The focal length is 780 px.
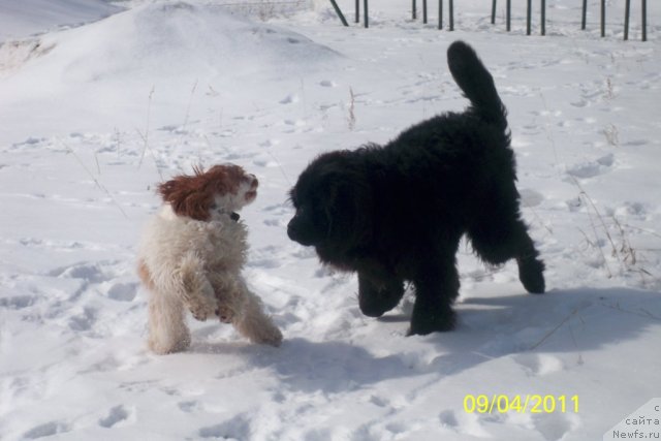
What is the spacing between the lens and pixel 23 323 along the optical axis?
4031 millimetres

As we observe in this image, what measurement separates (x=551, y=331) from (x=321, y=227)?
1238 millimetres

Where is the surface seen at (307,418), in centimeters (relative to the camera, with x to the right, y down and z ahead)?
(-9, 78, 307)

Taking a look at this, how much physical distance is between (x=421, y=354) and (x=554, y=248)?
1.70 meters

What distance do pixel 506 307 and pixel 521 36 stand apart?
10.2 meters

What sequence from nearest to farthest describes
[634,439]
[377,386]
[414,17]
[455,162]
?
[634,439]
[377,386]
[455,162]
[414,17]

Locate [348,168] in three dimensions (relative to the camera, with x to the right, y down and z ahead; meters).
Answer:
(0.09, -0.24, 3.70)

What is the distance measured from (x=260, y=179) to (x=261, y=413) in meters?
3.61

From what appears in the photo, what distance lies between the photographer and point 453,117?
4281 mm

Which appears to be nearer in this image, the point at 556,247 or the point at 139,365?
the point at 139,365

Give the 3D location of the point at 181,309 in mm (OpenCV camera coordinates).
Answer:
(-717, 427, 3748)

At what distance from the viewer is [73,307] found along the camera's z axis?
4270 mm

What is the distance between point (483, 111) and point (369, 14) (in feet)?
42.9

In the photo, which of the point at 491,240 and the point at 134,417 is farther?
the point at 491,240

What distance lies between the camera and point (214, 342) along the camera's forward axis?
402 cm

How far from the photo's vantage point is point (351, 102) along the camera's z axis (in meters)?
8.36

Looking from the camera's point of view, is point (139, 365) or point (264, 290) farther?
point (264, 290)

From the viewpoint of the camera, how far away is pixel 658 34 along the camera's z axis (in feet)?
45.5

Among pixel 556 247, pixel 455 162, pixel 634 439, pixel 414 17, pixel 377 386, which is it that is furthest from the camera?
pixel 414 17

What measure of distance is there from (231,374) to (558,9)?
16191mm

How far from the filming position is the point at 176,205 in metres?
3.64

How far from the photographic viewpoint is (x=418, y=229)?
382 cm

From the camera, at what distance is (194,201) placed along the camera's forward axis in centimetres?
361
